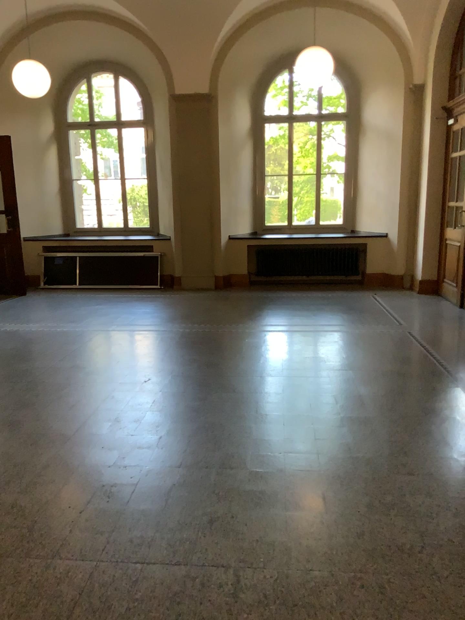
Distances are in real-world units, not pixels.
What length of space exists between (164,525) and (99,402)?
5.54 ft

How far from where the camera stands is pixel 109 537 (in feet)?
7.65

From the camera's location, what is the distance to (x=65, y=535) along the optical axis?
7.72 feet

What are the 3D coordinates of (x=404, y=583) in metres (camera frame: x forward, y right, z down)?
(2.02, 0.68, 1.10)

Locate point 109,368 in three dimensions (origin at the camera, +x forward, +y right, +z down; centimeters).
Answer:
(475, -113, 60)

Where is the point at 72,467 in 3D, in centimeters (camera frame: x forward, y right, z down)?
(296, -91, 95)

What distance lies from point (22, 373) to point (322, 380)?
8.77ft

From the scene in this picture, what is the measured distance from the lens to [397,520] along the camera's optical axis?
2.40 meters

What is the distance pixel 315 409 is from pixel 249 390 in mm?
631

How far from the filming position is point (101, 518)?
2.47m

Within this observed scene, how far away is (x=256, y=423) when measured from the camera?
3514 millimetres

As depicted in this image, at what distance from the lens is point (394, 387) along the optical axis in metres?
4.10

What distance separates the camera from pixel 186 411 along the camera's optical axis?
3740 mm

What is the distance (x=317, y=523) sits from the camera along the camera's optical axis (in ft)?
7.91

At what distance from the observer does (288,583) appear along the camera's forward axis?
2035mm

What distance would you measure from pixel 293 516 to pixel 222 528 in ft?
1.14

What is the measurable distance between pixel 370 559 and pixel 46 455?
6.43 feet
